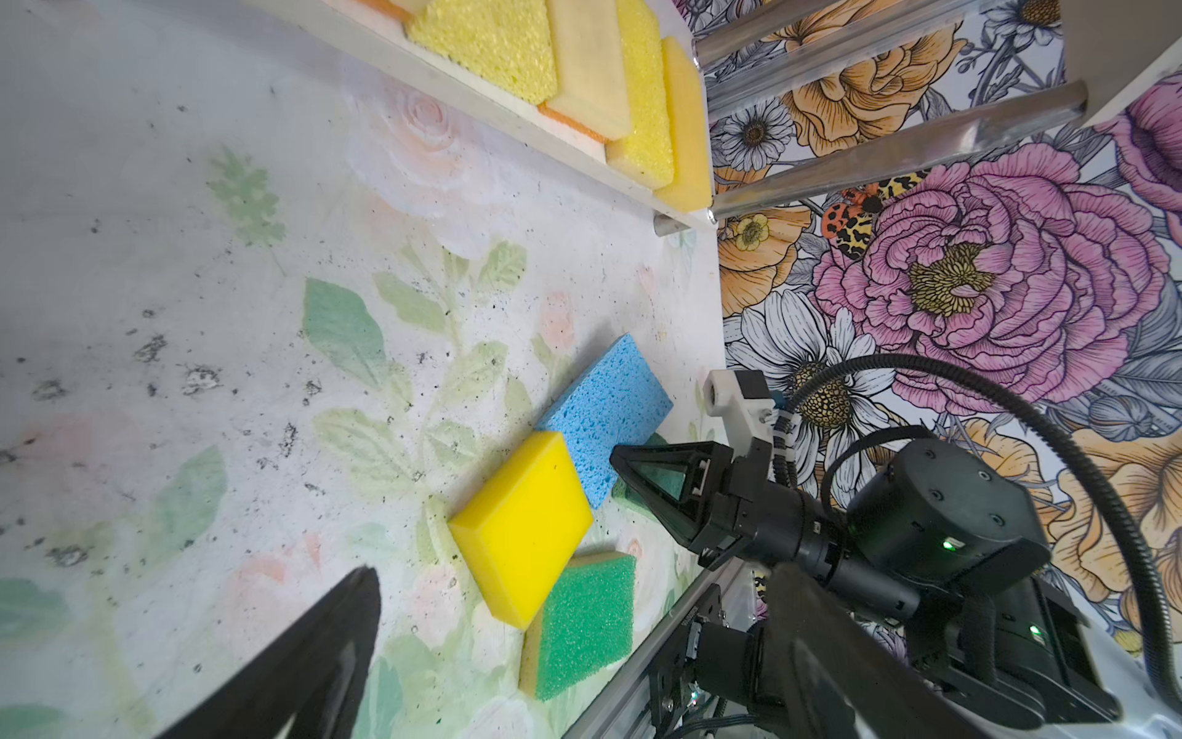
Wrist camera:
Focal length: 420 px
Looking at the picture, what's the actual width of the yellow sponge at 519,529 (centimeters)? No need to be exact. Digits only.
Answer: 8
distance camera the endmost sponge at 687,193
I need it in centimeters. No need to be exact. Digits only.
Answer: 34
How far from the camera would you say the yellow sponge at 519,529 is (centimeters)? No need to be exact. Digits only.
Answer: 24
